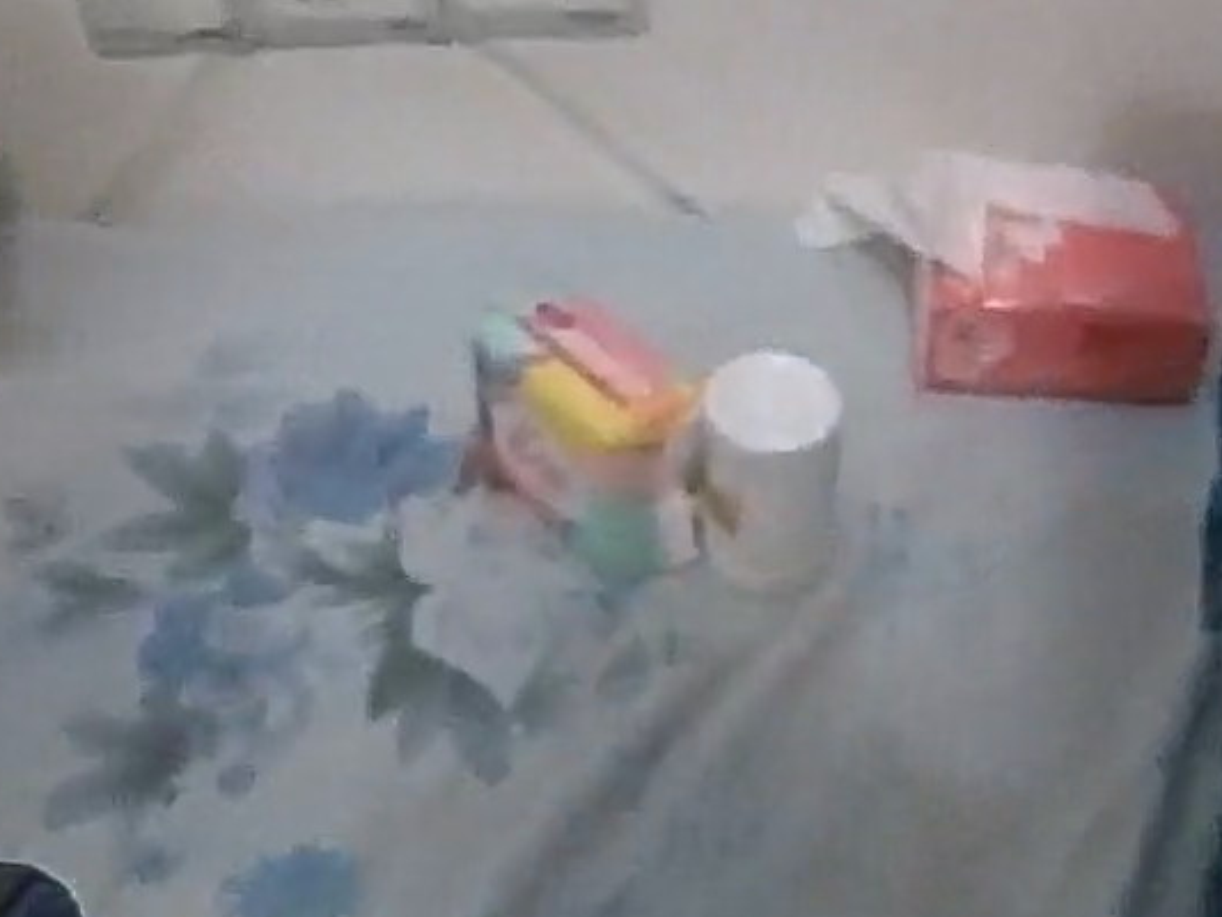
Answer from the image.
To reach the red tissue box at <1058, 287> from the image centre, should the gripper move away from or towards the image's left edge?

away from

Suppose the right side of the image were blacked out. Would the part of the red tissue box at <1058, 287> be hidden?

yes

